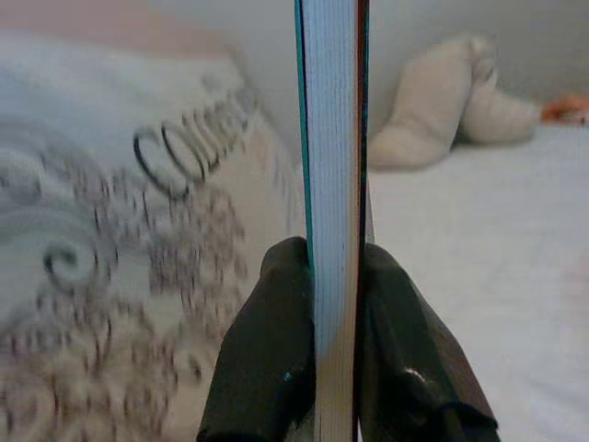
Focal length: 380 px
Question: What's the distance to the spot at x=440, y=273 from the camera position, in m?
Answer: 0.575 m

Question: How far does the camera sit from the spot at x=357, y=274, in m?
Answer: 0.070 m

Question: Report the depth value at the spot at x=144, y=350. In m, please.
Answer: 0.208 m

Question: Range to the spot at x=238, y=287, in m?
Answer: 0.337 m

Question: Checking: how far is the spot at x=472, y=81 from my camera right now, in m?
Answer: 1.008 m

Question: Is it more than 0.5 m from the camera to the spot at x=451, y=60? Yes or no?
Answer: Yes

Question: How far away does the spot at x=242, y=327 sit from the point where this was shot, in m?
Answer: 0.064 m

